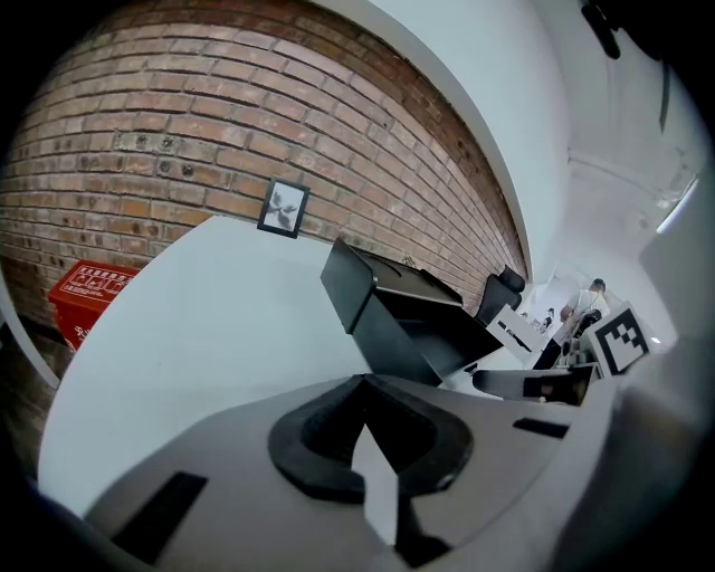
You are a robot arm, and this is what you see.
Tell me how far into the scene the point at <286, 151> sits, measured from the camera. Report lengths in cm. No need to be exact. Approx. 35 cm
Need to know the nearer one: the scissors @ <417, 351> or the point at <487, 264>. Not in view
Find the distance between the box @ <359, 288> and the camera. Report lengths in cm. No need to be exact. Approx. 19 cm
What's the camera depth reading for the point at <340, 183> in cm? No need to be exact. Approx. 46 cm
